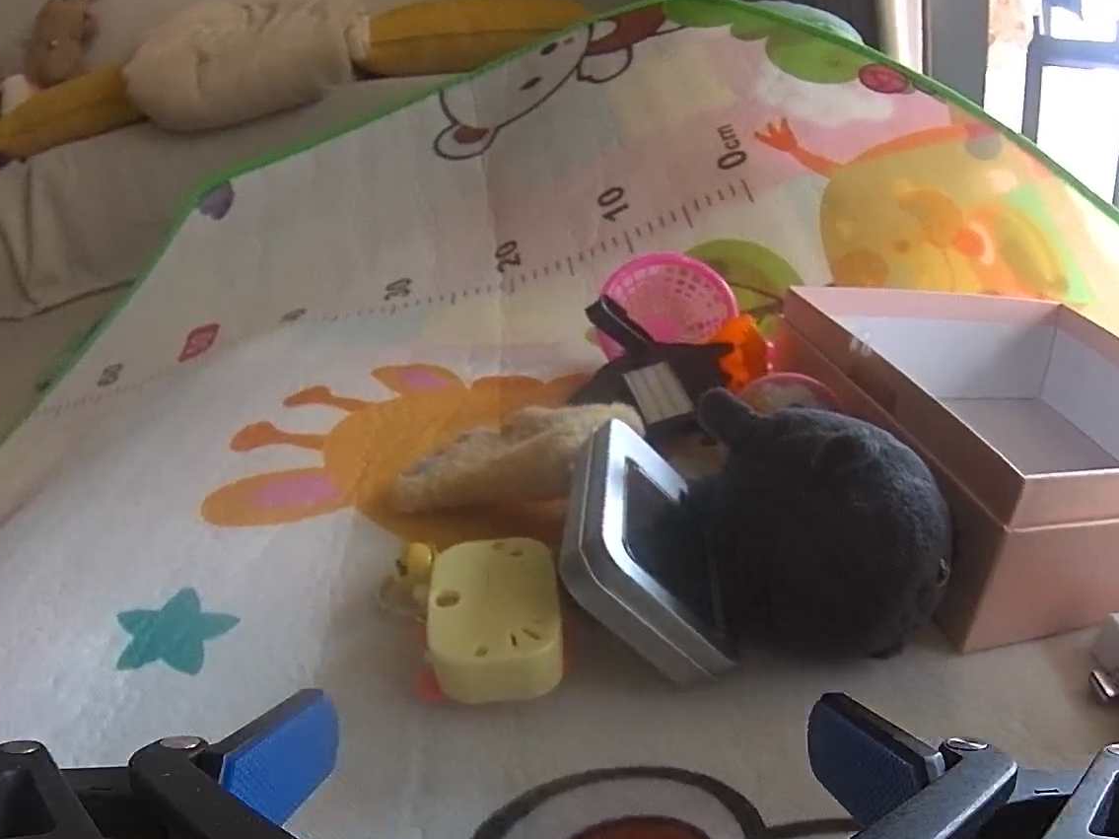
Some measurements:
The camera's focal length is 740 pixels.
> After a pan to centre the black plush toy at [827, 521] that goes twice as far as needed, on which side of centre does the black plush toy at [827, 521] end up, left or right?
left
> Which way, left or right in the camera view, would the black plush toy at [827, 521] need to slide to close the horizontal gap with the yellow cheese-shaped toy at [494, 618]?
left
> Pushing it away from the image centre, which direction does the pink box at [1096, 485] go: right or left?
right
